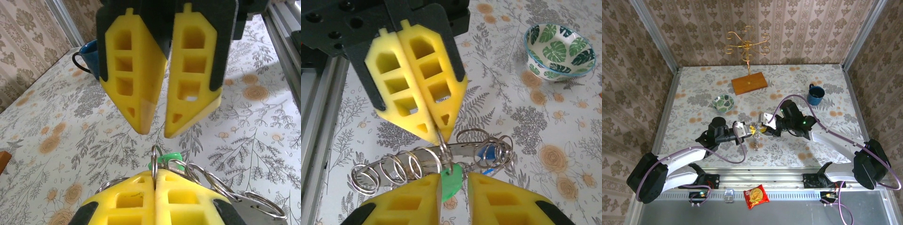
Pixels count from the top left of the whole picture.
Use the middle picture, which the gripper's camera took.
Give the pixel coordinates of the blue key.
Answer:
[489,157]

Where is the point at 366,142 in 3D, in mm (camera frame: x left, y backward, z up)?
(117, -249, -41)

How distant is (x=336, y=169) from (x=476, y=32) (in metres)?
0.35

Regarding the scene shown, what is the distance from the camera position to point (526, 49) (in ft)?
0.97

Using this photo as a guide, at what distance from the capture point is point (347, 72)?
30.0 cm

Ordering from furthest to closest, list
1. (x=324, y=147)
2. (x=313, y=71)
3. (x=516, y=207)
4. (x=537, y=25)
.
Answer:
(x=537, y=25)
(x=313, y=71)
(x=324, y=147)
(x=516, y=207)

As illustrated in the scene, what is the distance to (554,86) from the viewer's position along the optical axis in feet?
1.10

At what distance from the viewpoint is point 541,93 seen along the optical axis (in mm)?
323

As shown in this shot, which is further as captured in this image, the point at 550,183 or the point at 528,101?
the point at 528,101

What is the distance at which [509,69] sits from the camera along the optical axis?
343mm

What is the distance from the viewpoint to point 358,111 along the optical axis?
26.9cm

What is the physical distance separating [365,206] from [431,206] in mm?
23

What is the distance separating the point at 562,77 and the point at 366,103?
308 mm

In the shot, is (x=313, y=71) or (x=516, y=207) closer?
(x=516, y=207)

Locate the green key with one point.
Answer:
(452, 185)

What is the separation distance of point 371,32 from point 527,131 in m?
0.26

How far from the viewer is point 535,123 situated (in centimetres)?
29.2

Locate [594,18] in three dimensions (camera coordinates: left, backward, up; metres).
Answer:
(-0.358, -0.460, 0.238)

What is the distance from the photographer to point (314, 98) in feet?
0.89

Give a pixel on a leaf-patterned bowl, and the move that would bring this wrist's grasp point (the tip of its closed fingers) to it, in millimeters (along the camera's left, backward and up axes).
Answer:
(559, 49), offset (-204, -255, 157)
